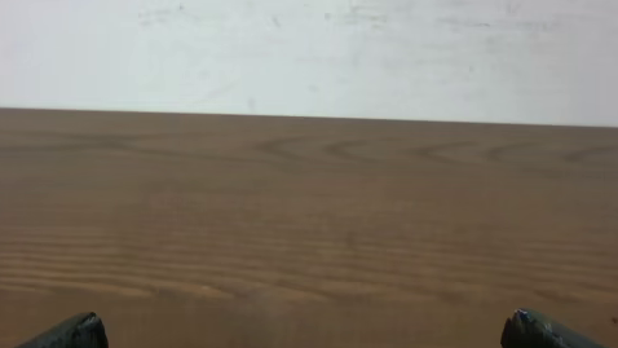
range offset pixel x=12, y=36 behind pixel x=520, y=342 - 19 inches
range to pixel x=304, y=124 - 23 inches
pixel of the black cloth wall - Black cloth wall not found
the white wall at x=304, y=16 z distance from camera - 22 inches
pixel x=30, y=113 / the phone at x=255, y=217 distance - Not visible
